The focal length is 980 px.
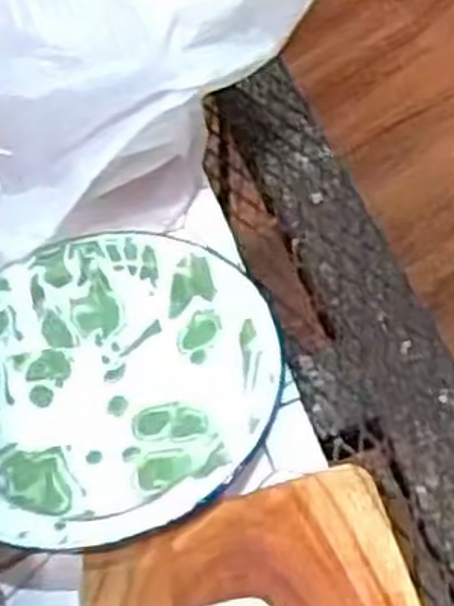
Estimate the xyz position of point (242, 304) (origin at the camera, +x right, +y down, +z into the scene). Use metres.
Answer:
(0.010, 0.000, 0.615)

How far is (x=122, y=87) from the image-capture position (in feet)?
1.887

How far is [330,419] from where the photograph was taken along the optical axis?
601 mm

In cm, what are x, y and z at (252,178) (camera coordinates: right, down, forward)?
(1.9, -9.4, 73.0)

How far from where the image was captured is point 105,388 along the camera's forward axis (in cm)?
60.7

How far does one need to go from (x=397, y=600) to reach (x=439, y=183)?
1.299m

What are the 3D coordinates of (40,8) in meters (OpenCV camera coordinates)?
(-0.117, -0.184, 0.603)

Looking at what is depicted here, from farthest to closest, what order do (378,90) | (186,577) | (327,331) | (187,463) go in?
(378,90), (327,331), (187,463), (186,577)

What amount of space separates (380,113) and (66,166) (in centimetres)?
129.2

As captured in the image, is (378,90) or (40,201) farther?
(378,90)

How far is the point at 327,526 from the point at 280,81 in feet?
1.245

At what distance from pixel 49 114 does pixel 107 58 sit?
6.5 centimetres

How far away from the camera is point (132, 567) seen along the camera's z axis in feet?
1.725

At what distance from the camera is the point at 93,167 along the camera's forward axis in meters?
0.619

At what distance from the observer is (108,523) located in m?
0.534

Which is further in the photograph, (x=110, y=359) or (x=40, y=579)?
(x=110, y=359)

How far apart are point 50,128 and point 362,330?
240 mm

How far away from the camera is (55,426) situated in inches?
23.45

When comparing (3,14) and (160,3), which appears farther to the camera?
(3,14)

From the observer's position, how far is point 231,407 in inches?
23.18

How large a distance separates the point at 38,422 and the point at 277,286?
6.99 inches

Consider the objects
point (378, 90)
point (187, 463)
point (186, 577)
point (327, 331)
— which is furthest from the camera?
point (378, 90)

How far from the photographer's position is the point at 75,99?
59.6cm
